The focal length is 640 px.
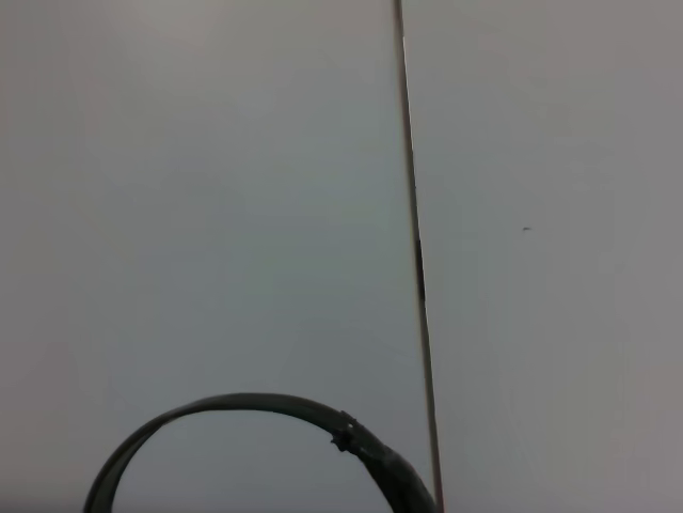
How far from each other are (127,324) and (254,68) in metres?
0.23

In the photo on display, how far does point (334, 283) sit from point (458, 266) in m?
0.10

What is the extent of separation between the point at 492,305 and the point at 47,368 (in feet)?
1.25

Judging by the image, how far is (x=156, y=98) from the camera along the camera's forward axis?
1.742ft

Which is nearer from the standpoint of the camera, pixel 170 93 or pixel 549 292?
pixel 549 292

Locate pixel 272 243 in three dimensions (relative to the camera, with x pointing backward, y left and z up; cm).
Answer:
(-50.8, 6.0, 1.2)

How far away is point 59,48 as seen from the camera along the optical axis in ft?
1.81

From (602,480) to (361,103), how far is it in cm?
31.8

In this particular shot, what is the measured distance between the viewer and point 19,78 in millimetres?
563

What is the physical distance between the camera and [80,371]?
1.816 feet

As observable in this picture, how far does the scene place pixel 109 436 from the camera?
54.7 centimetres

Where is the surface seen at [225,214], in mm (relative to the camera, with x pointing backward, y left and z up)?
(-518, 99, 35)

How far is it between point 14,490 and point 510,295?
45.8cm

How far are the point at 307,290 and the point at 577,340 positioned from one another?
200mm

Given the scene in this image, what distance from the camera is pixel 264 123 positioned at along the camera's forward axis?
507 millimetres

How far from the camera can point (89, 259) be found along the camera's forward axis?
0.55m

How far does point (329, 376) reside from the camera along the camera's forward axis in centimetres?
49.8

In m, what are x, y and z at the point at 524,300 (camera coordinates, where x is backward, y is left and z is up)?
(-0.459, -0.125, -0.030)

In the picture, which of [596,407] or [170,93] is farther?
[170,93]

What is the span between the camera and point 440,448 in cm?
47.8

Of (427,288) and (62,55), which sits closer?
(427,288)
